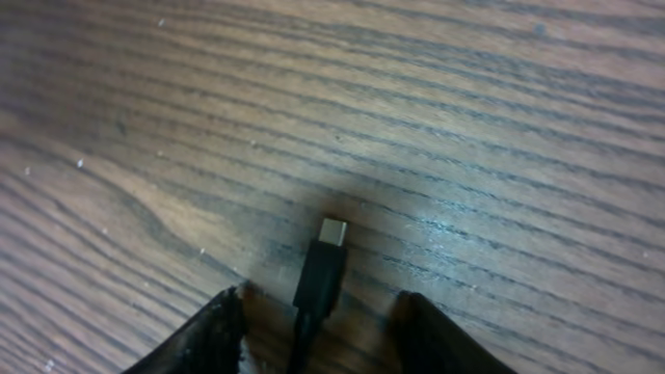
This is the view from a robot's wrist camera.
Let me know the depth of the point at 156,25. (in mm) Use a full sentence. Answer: The point at 156,25 appears at a camera distance of 129 millimeters.
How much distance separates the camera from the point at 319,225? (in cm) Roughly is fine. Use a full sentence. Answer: In this image, the depth of the point at 319,225 is roughly 11 centimeters.
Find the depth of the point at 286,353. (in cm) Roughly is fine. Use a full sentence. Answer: The point at 286,353 lies at roughly 10 centimeters from the camera.
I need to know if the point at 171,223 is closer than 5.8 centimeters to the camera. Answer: Nope
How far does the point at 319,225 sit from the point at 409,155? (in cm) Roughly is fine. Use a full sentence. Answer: Taking depth into account, the point at 409,155 and the point at 319,225 are 4 centimeters apart.
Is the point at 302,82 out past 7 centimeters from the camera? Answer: Yep
